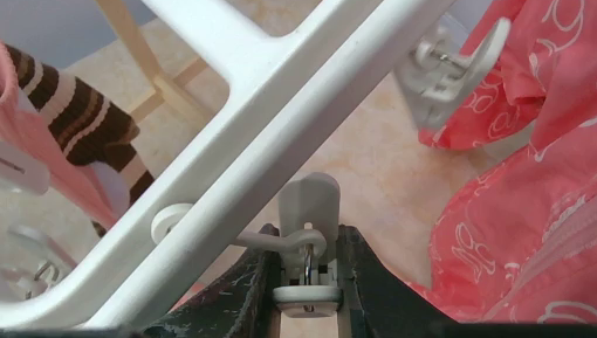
1. Checking: how far is the spot at pixel <177, 128> from the white clip located at <308, 232>?
~22.1 in.
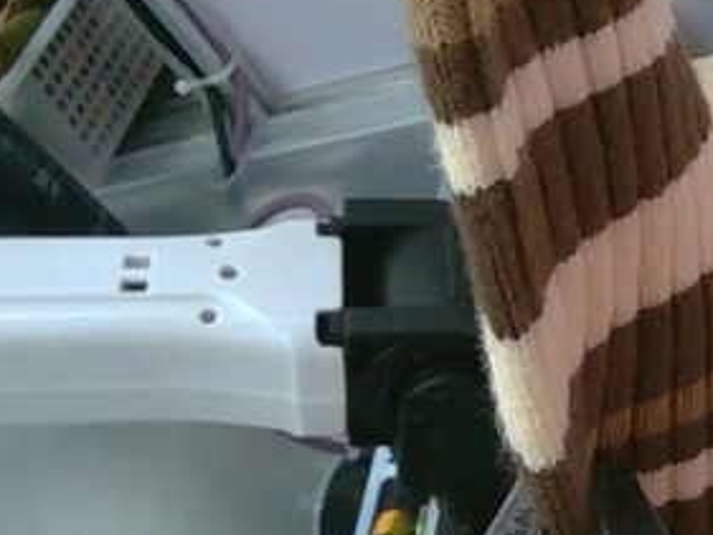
2. Checking: how far is the sock located at <582, 176> from the spot at pixel <338, 155>?
~23.1 in.
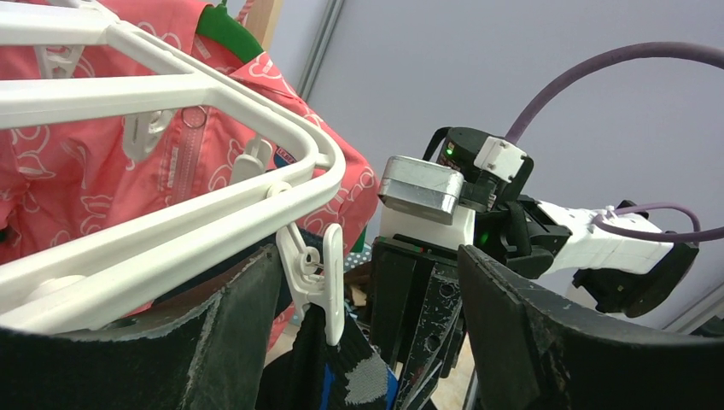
3. Checking: how far is the spot at pixel <67, 166> from the spot at pixel <363, 96>?
~27.7 in.
